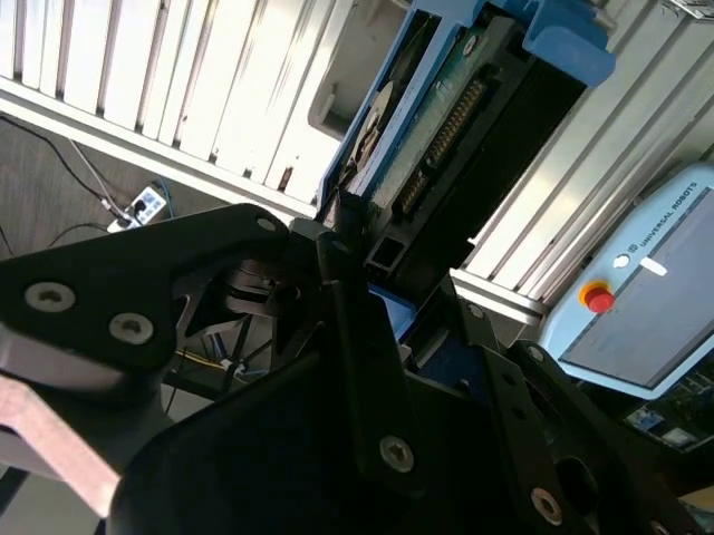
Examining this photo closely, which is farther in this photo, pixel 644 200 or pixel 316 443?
pixel 644 200

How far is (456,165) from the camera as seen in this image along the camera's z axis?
11.1 cm

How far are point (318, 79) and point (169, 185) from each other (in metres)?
1.102

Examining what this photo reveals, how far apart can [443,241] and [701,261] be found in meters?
0.538

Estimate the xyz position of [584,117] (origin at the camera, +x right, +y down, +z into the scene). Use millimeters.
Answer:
(236, -152, 452)

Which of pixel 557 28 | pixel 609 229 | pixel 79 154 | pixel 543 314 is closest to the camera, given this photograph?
pixel 557 28

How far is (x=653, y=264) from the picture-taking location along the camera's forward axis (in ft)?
1.652

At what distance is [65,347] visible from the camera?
60 mm

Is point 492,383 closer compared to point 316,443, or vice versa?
point 316,443

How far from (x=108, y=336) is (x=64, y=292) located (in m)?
0.011

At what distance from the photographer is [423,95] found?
0.134 metres

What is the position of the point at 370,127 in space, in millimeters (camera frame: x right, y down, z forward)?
(7, -56, 181)

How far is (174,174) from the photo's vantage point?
1.605 ft

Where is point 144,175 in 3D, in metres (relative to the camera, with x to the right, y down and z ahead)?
(-0.659, -0.282, 1.379)

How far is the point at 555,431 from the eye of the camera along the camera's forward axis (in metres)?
0.102

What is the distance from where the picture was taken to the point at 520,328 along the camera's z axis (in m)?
0.615

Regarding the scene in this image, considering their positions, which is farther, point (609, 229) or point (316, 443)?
point (609, 229)

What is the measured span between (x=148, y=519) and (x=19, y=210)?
70.38 inches

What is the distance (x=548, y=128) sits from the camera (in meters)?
0.104

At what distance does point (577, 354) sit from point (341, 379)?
590mm

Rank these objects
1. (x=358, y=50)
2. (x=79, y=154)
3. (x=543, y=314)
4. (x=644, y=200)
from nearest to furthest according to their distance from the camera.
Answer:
1. (x=358, y=50)
2. (x=644, y=200)
3. (x=543, y=314)
4. (x=79, y=154)

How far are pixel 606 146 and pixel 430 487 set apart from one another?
0.502 meters

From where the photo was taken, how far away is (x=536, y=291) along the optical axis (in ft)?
1.870
